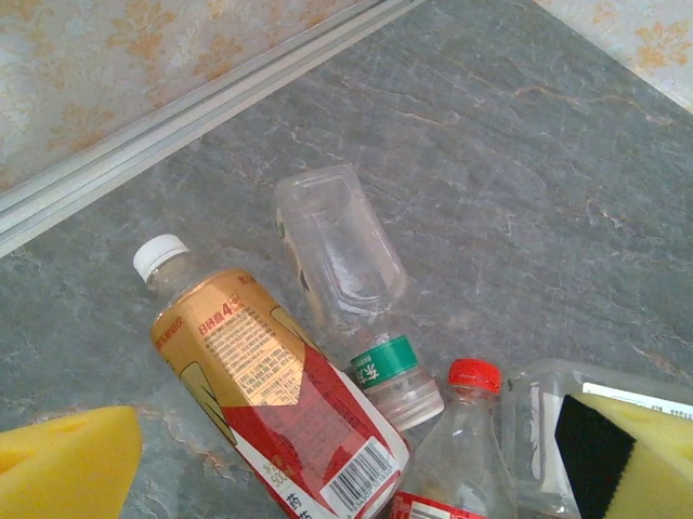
If the photo is cropped starting at the upper edge, would the red-labelled bottle seen at column 276, row 406 be removed before the green-banded bottle seen at column 341, row 260?
[1] no [2] yes
1
Moving your eyes downward from the top of the picture, which do you hit first: the red-labelled bottle seen at column 276, row 406 or the green-banded bottle seen at column 341, row 260?
[1] the green-banded bottle [2] the red-labelled bottle
1
